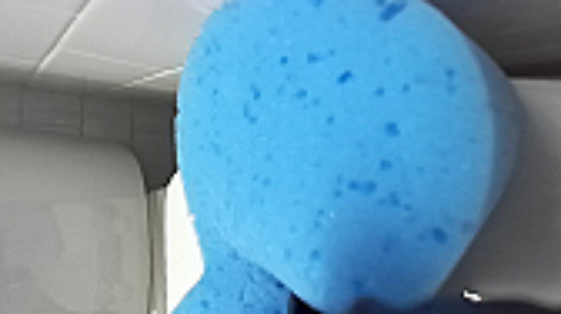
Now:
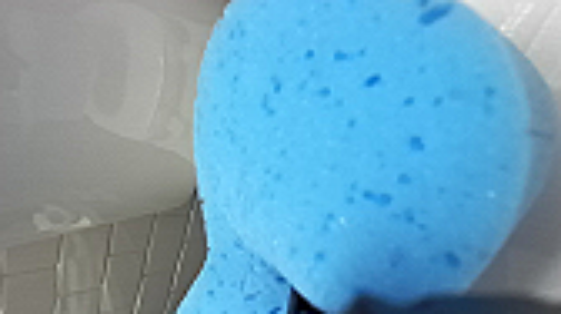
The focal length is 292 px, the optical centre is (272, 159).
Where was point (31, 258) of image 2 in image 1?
out of view
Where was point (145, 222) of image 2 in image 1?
out of view
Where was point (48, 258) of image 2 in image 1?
out of view
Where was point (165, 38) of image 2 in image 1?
[70, 219]
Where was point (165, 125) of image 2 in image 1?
[82, 296]
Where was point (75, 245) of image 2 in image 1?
out of view
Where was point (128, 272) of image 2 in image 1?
out of view
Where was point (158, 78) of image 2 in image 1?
[68, 256]
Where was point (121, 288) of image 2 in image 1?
out of view
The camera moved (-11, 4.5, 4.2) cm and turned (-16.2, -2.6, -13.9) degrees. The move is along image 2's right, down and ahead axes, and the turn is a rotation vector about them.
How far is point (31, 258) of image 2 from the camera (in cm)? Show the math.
Same point in image 1: out of view, so can't triangulate
Depth ≈ 49.9 cm
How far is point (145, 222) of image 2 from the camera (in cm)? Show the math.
Same point in image 1: out of view, so can't triangulate
Depth ≈ 60.9 cm
